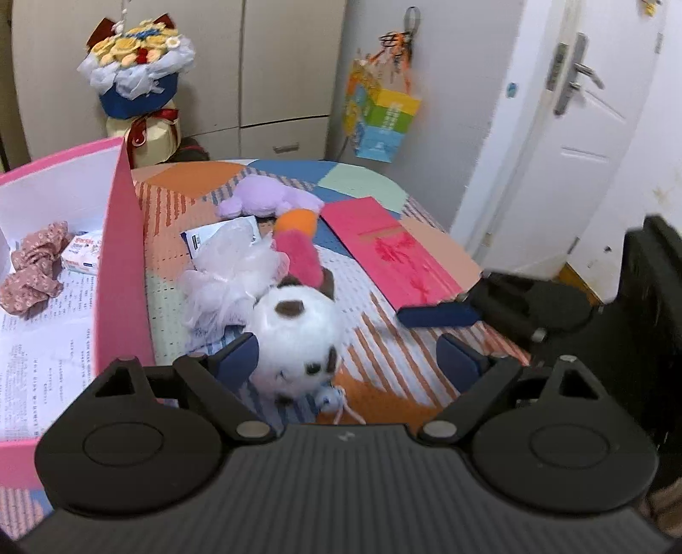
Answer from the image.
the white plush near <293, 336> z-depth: 18cm
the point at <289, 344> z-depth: 18cm
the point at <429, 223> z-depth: 41cm
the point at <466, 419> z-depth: 6cm
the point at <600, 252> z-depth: 114cm
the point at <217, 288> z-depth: 20cm
